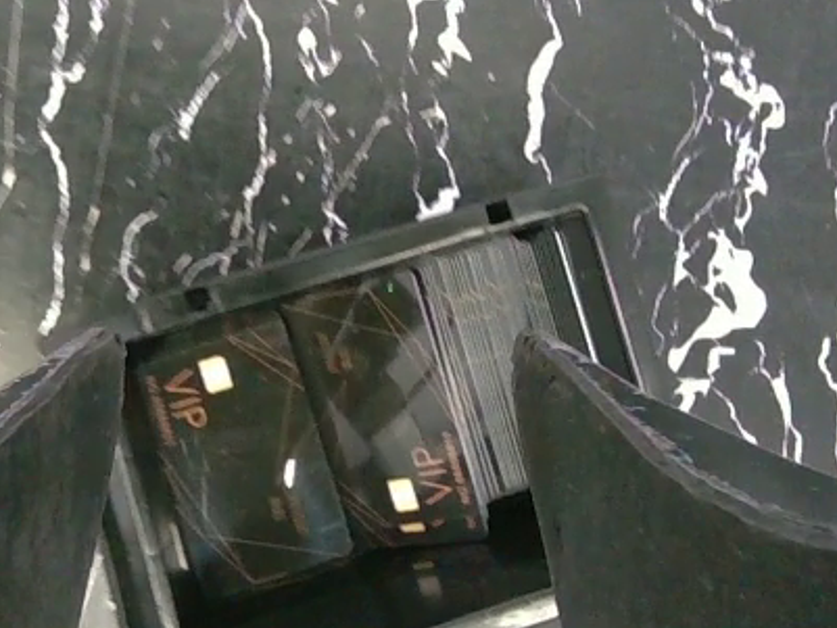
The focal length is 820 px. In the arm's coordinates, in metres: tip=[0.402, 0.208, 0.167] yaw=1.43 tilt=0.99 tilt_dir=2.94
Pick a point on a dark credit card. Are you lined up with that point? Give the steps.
Dark credit card: at (222, 387)
Where the gripper would land, going straight down: (290, 352)
Gap right in the picture ≈ -0.024 m
Gap up in the picture ≈ -0.011 m
Picture right, in the arm's axes = (cos(yaw), sin(yaw)) = (cos(1.43), sin(1.43)) = (0.140, 0.990)
Picture up, in the arm's axes = (-sin(yaw), cos(yaw)) = (-0.990, 0.140)
Move = gap right × picture right + gap up × picture up = -0.024 × (0.140, 0.990) + (-0.011) × (-0.990, 0.140) = (0.008, -0.025) m
Target = tip + move = (0.402, 0.208) + (0.008, -0.025) = (0.410, 0.183) m
Length of the move = √(0.008² + (-0.025)²) = 0.026 m
Lined up (within 0.02 m)? 0.026 ≥ 0.02, so no
